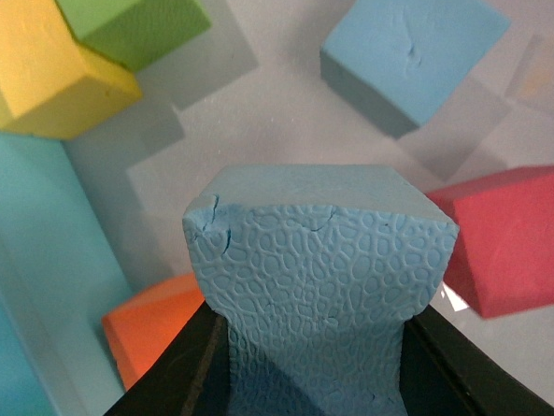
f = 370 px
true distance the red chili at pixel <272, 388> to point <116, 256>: not in the image
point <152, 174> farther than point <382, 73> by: 8 cm
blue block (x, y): <320, 254>
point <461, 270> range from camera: 18 cm
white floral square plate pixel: no white floral square plate in view
